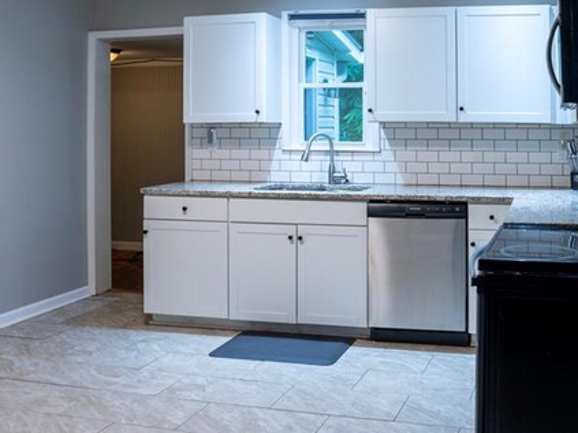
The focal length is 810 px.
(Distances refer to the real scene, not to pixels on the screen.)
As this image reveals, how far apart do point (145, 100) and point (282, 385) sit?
16.9 ft

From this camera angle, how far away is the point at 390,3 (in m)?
5.33

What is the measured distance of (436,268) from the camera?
4630 mm

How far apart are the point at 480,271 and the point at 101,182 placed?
456 centimetres

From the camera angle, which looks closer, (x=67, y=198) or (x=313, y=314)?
(x=313, y=314)

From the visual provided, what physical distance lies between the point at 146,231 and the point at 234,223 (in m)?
0.61

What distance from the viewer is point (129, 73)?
334 inches

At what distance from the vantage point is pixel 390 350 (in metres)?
4.61

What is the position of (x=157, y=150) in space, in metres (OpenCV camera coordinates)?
(-1.36, -0.68, 8.39)

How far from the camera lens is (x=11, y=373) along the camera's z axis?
13.6 ft

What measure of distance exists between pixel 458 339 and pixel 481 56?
1.70 metres

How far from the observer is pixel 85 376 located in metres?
4.09

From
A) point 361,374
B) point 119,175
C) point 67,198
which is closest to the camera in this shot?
point 361,374

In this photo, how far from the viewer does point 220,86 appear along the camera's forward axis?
535 centimetres

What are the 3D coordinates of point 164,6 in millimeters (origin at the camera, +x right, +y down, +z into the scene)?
(-894, -1513, 5801)

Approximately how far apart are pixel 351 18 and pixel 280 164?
3.60 ft

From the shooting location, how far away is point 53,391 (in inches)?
151

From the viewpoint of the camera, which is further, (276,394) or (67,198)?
(67,198)

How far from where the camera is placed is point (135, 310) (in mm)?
5619

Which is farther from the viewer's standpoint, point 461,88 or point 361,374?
point 461,88

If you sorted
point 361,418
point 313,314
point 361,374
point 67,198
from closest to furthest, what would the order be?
point 361,418 < point 361,374 < point 313,314 < point 67,198

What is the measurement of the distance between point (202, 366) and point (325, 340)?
0.87m

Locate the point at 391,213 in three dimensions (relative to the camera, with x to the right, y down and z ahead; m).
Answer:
(0.59, -0.02, 4.69)
